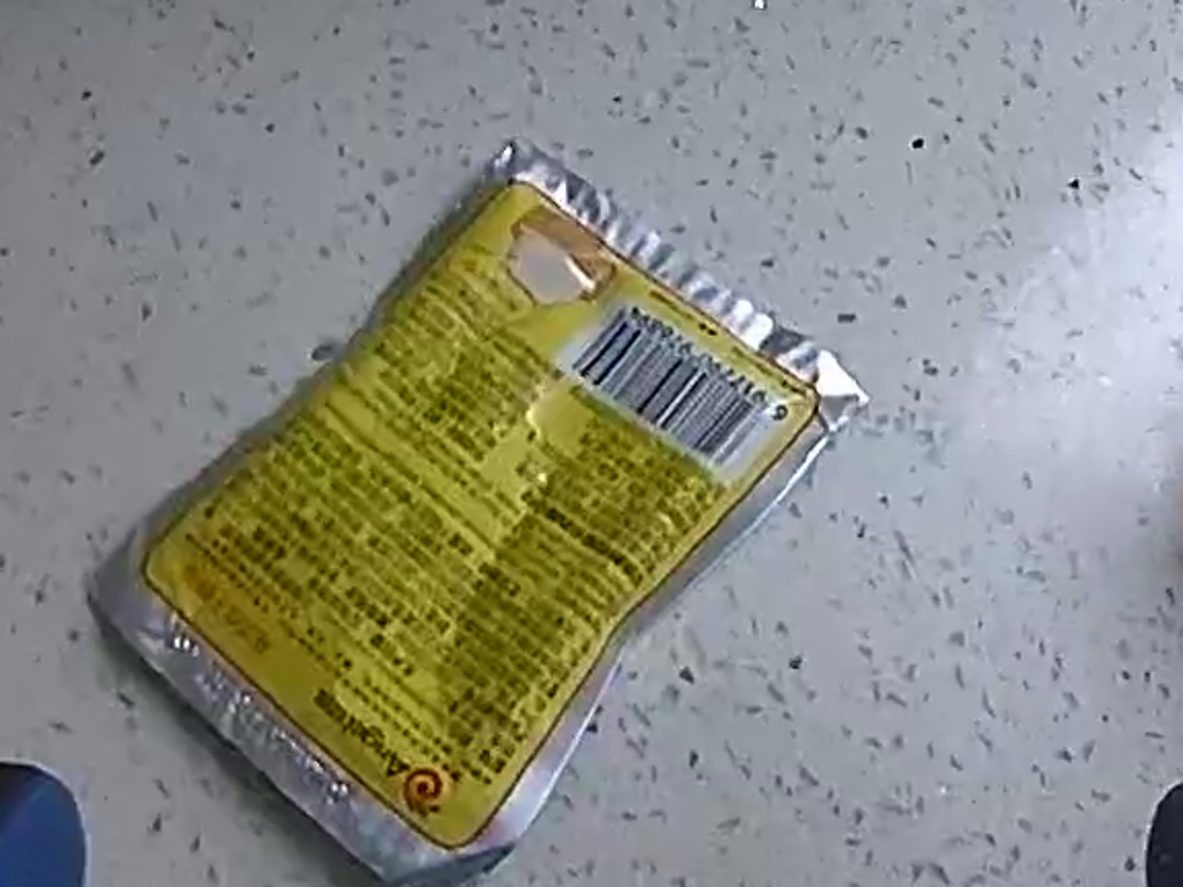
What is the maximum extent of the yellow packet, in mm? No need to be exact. 99mm
